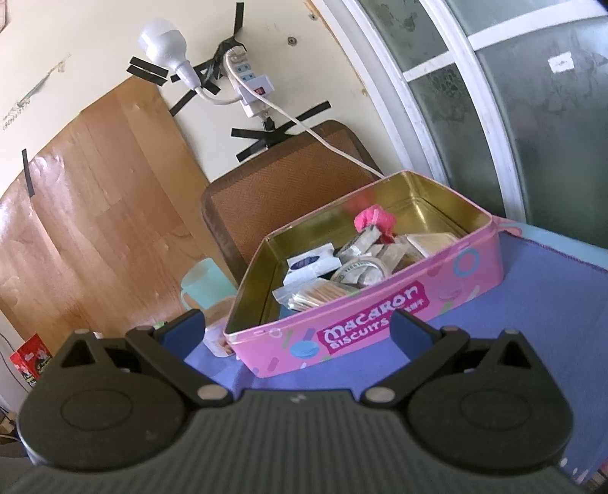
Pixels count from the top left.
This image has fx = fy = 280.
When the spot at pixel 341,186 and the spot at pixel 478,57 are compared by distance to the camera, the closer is the spot at pixel 478,57.
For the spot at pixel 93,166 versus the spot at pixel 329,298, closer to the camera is the spot at pixel 329,298.
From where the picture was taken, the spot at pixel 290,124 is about 0.539 m away.
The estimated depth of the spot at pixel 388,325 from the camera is 0.230 m.
